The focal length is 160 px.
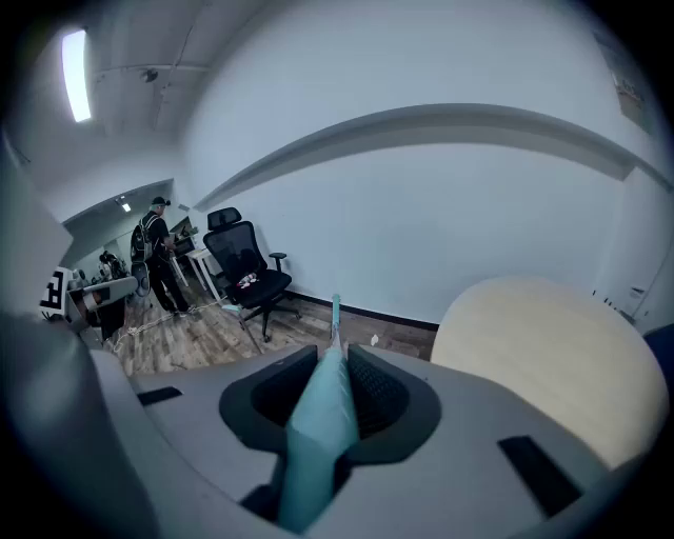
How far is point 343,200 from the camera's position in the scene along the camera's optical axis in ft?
3.494

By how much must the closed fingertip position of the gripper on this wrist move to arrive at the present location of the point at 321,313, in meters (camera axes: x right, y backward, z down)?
(-0.149, -1.494, 0.412)

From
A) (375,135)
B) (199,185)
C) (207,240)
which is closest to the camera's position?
(375,135)

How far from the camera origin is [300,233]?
1.403 metres

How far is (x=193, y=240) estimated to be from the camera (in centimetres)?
210.0

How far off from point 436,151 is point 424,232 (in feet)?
1.559

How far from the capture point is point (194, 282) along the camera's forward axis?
9.424 ft

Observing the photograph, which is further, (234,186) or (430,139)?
(234,186)

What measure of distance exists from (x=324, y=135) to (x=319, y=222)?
2.091 ft

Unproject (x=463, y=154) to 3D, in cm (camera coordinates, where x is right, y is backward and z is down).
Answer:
(67.0, -59.4, -60.3)

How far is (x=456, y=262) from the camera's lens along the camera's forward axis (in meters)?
0.872

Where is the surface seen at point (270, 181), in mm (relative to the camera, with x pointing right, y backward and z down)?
(-616, -1298, -802)

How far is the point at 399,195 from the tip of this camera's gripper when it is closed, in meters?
0.992

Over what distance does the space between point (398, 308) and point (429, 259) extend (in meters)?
0.505

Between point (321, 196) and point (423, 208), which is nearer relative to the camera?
point (423, 208)

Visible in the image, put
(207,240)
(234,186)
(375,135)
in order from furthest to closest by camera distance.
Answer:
(234,186) → (207,240) → (375,135)

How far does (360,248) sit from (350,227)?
0.176 m

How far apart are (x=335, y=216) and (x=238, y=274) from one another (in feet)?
3.679

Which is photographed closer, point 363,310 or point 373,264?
point 373,264

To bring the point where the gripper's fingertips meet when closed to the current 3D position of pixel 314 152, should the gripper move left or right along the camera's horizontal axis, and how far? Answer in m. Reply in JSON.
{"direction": "left", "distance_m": 0.155}

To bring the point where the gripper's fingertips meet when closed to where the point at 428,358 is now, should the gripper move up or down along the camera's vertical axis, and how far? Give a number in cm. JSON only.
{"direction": "down", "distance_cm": 60.0}

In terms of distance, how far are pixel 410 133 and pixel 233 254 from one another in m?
1.743

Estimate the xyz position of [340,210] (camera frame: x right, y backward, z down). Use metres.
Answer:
(0.028, -1.111, -0.424)

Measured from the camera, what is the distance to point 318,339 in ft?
4.273

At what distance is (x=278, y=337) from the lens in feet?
4.493

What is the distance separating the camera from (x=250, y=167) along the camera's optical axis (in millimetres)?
1195

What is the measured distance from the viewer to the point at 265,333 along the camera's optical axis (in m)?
1.431
